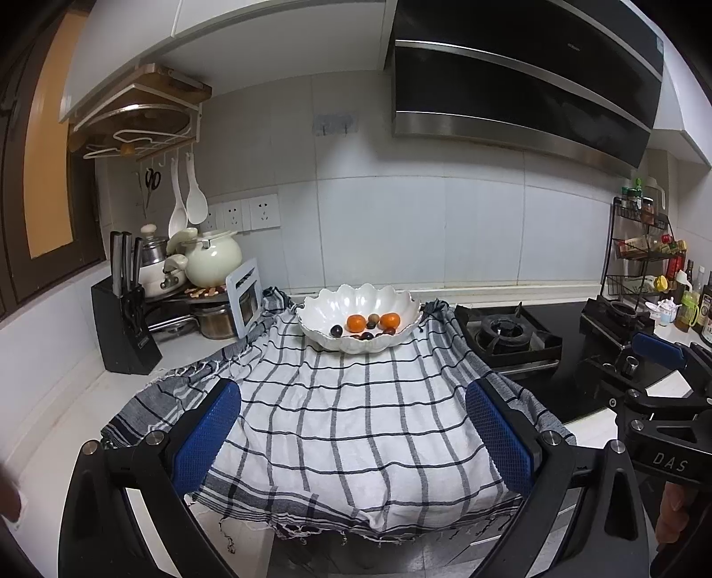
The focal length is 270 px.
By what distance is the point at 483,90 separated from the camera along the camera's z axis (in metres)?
0.420

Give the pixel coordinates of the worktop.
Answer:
(62, 427)

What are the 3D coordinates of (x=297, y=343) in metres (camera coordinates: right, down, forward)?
(-0.127, 0.095, 0.616)

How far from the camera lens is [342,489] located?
28.3 centimetres

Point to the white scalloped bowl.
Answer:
(358, 308)

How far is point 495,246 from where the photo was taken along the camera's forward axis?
27.93 inches

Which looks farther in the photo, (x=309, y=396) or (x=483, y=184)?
(x=483, y=184)

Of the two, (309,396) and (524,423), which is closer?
(524,423)

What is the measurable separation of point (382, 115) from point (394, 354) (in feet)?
1.922

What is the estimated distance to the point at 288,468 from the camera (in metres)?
0.312

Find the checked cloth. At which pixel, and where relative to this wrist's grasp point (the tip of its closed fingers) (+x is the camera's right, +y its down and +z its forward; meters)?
(356,414), offset (0.006, 0.143, 0.278)

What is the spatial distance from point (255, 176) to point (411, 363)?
60.9cm

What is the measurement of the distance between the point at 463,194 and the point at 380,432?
618 millimetres

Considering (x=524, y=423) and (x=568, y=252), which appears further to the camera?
(x=568, y=252)

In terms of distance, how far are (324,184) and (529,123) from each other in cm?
55.6

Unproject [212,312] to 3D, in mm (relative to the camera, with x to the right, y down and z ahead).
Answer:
(-339, 26, 598)

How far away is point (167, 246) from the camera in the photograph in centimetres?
56.2

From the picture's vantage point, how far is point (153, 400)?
1.347 feet

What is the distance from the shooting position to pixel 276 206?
68.1 centimetres

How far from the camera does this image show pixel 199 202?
0.575 metres
